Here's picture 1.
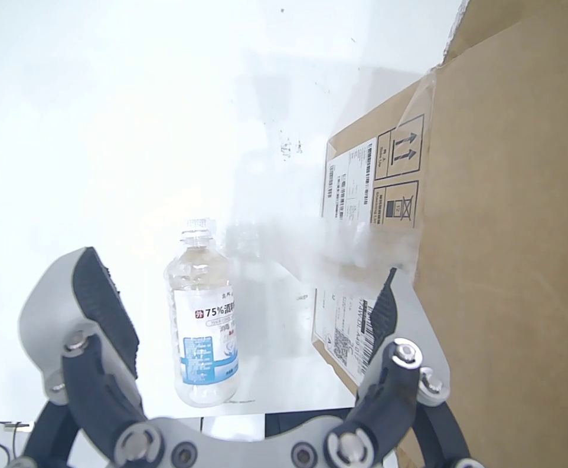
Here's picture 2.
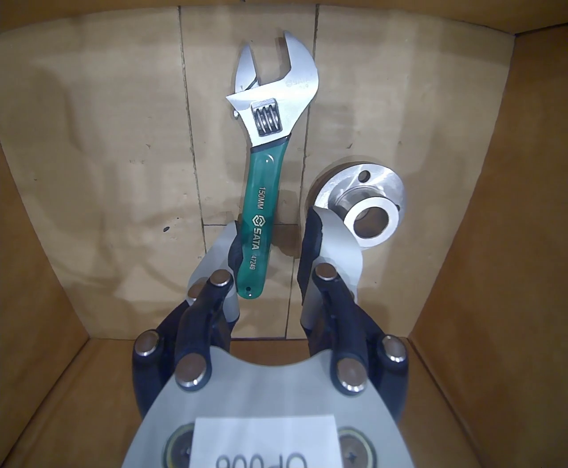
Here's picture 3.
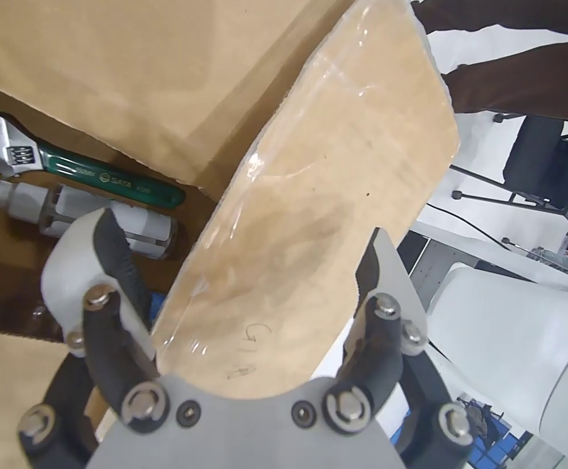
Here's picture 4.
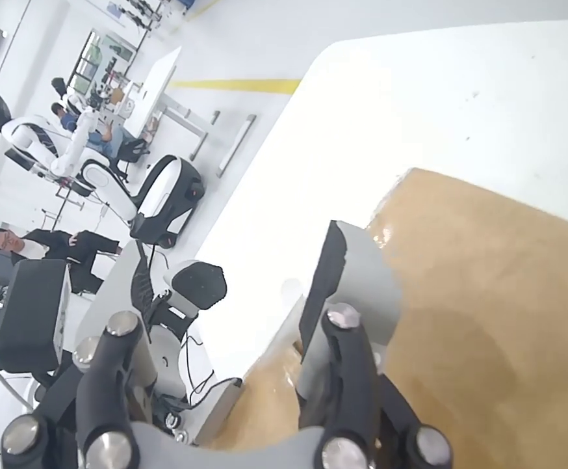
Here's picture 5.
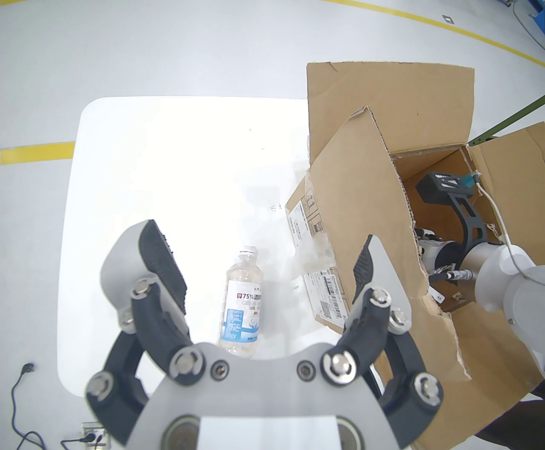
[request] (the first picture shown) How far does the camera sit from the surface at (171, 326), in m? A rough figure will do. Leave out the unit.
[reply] 0.25
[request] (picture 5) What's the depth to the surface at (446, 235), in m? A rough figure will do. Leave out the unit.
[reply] 0.40
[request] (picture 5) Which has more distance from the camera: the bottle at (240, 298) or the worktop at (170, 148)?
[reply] worktop
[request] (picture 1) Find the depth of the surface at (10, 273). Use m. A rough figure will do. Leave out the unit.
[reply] 0.24
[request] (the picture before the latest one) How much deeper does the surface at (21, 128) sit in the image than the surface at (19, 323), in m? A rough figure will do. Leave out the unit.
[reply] 1.34
